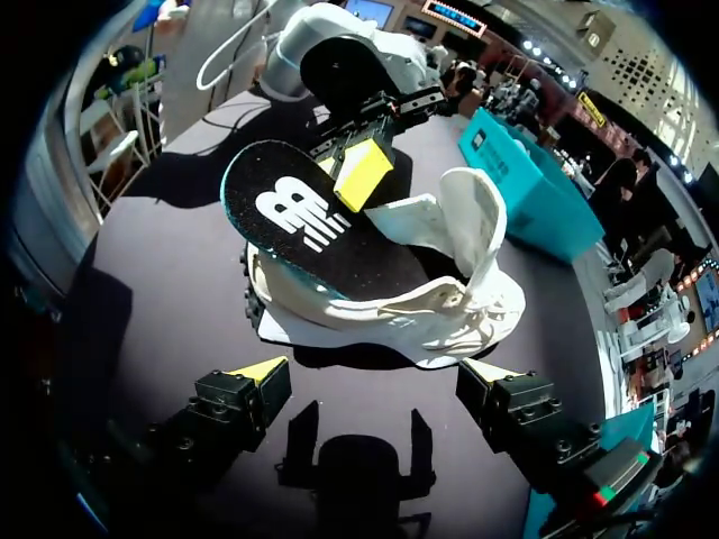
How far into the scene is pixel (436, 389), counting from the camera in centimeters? 21.1
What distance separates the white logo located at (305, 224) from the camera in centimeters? 10.2
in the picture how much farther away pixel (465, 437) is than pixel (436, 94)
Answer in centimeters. 5.6
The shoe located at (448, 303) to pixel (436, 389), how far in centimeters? 11.3
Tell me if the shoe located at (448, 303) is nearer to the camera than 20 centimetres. Yes
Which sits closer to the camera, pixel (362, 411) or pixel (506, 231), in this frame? pixel (362, 411)
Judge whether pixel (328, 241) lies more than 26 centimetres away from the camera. No
